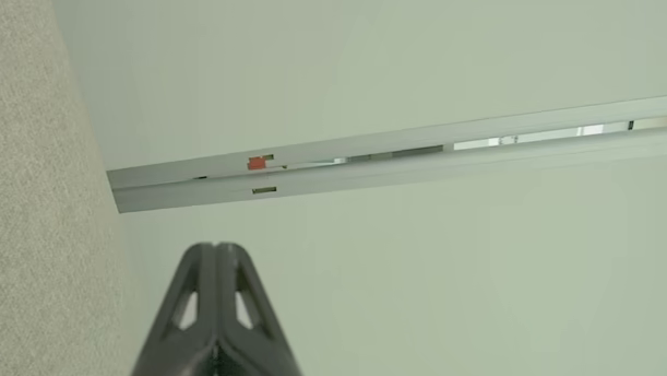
the spot at pixel (633, 19) distance to camera:
75.8 centimetres.
sensor-to-spot at pixel (428, 347) distance:
94.2 centimetres.
the spot at pixel (343, 212) depth:
81.8 centimetres.
